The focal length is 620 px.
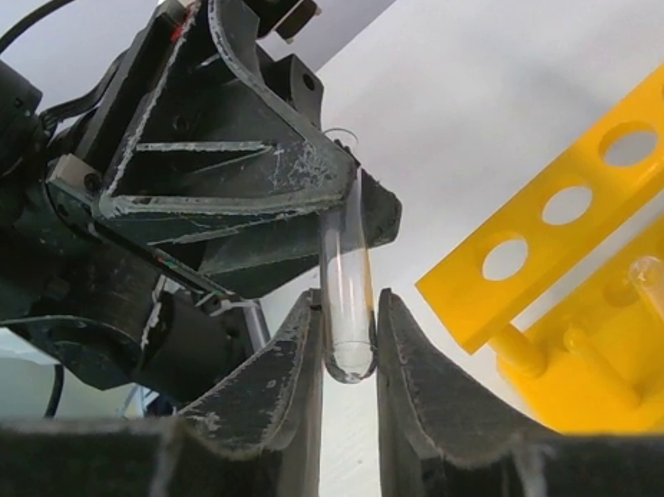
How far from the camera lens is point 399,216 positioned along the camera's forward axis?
0.556 ft

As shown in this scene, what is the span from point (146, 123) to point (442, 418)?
0.15 m

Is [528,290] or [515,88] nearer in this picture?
[528,290]

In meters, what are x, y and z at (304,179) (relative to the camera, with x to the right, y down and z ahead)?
(-0.007, -0.018, 0.163)

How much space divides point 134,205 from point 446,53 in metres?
0.37

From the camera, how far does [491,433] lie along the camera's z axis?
0.07 meters

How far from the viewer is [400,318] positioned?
0.12 m

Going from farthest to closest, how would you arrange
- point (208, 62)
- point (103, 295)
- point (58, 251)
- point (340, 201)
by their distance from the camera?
point (103, 295) > point (58, 251) > point (208, 62) > point (340, 201)

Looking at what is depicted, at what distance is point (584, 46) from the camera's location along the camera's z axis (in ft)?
1.29

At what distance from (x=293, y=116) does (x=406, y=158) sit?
0.911 feet

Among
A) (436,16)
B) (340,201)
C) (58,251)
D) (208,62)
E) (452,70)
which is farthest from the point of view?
(436,16)

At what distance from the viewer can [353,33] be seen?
2.067 feet

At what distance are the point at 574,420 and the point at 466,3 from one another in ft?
1.20

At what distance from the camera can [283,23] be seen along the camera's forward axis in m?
0.28

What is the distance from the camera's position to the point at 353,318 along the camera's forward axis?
0.14 metres

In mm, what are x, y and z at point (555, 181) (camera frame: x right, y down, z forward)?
(89, -27, 241)

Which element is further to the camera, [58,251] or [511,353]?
[58,251]

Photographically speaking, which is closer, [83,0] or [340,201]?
[340,201]

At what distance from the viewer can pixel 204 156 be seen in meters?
0.19

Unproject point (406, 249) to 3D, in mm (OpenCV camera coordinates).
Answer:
(49, 1, 401)

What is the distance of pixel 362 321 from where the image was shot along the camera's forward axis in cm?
13.6

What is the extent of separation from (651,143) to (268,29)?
16.7 centimetres

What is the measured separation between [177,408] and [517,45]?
35.1 centimetres
